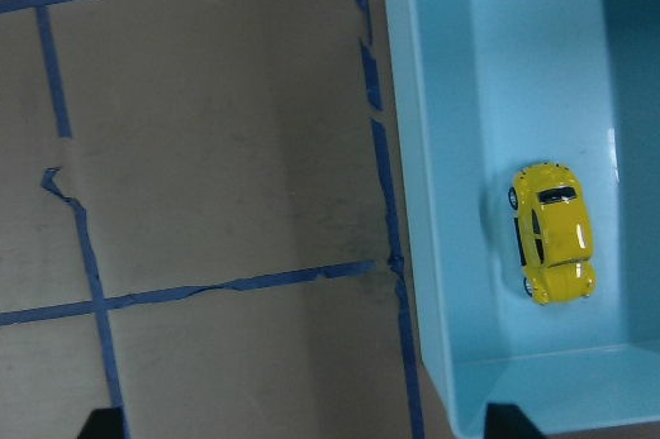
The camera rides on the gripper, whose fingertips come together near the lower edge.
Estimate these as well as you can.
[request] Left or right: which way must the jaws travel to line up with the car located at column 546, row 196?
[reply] I'd say right.
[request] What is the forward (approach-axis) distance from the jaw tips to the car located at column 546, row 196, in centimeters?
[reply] About 26.5 centimeters.
